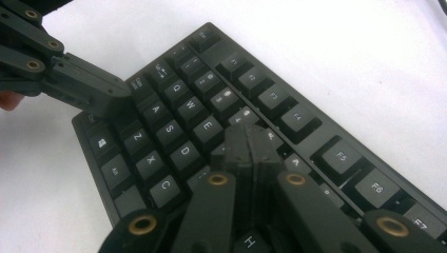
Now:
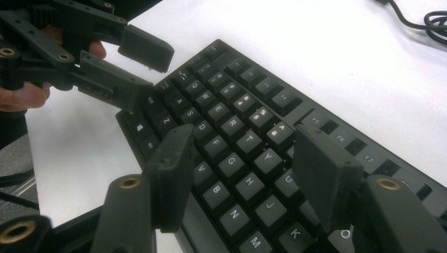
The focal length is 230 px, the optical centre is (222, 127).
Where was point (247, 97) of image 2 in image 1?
[247, 112]
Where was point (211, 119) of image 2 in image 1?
[197, 140]
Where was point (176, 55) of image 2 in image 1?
[154, 38]
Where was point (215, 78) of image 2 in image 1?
[204, 79]
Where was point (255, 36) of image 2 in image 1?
[256, 20]
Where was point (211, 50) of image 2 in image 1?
[199, 37]
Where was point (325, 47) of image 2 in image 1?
[345, 43]
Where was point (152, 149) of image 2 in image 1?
[117, 177]
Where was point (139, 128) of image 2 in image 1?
[101, 143]
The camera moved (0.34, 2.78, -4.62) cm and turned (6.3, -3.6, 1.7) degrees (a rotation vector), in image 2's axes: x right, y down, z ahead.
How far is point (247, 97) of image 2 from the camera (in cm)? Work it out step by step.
Match in image 1: (247, 112)
Lens distortion: small
With the camera's turn undone = (247, 112) rotated by (-6.3, 3.6, -1.7) degrees = (262, 136)
Disparity in y = 136 - 97 = 39 px
Pixels from centre = 136 - 127 = 9 px
Depth = (focal length · move down - pixels from centre · move ahead) / disparity = (230 · 2.78 - 9 · (-4.62)) / 39 = (639.4 - (-41.58)) / 39 = 680.98 / 39 = 17.5 cm
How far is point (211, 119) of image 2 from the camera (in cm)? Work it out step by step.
Match in image 1: (197, 140)
Lens distortion: small
With the camera's turn undone = (197, 140) rotated by (-6.3, 3.6, -1.7) degrees = (212, 166)
Disparity in y = 166 - 119 = 47 px
Pixels from centre = 166 - 127 = 39 px
Depth = (focal length · move down - pixels from centre · move ahead) / disparity = (230 · 2.78 - 39 · (-4.62)) / 47 = (639.4 - (-180.18)) / 47 = 819.58 / 47 = 17.4 cm
